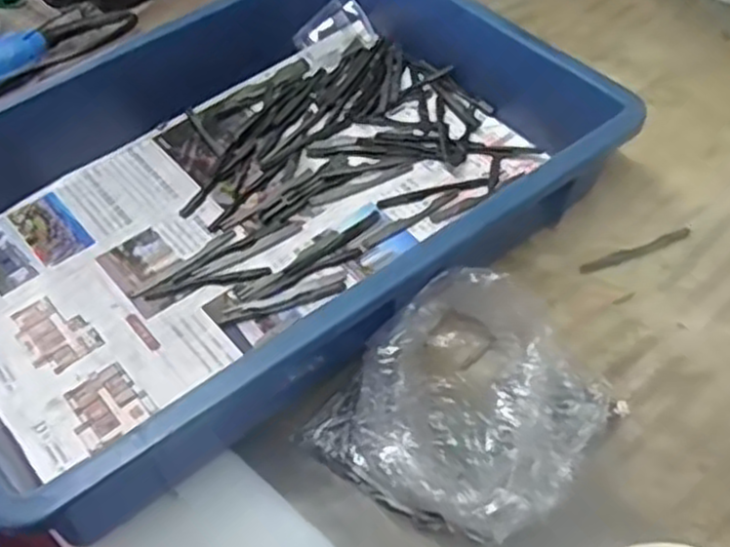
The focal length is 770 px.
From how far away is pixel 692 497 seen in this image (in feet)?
1.349

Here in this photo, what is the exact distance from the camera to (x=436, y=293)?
1.433ft

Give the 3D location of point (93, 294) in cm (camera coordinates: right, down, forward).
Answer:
(-17.2, 1.4, 48.9)

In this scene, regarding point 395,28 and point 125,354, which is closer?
point 125,354

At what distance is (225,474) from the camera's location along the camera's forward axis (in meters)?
0.414

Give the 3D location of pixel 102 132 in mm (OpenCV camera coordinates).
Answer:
(-189, -102, 556)

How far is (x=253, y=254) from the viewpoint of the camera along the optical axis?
0.506m

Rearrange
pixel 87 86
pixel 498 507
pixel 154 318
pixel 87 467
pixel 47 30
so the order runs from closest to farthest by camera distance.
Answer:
1. pixel 87 467
2. pixel 498 507
3. pixel 154 318
4. pixel 87 86
5. pixel 47 30

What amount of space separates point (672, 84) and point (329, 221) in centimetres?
30.5

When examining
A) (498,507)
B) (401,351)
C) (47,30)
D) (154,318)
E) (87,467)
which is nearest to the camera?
(87,467)

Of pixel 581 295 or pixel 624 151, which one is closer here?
pixel 581 295

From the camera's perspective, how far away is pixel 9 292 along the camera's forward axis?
1.623 ft

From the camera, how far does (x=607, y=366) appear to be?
46.1cm

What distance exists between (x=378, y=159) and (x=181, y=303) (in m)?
0.177

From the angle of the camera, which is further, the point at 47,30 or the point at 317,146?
the point at 47,30

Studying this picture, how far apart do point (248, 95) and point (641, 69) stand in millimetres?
317

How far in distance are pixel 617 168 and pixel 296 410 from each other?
0.291 metres

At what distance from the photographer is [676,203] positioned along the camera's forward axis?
53.6 centimetres

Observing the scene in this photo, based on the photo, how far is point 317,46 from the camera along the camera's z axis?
62.8 cm

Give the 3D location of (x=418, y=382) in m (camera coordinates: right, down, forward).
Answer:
(0.030, 0.063, 0.446)

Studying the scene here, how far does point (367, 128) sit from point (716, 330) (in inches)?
10.90

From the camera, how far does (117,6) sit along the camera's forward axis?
68.9 cm

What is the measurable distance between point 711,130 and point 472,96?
180 mm
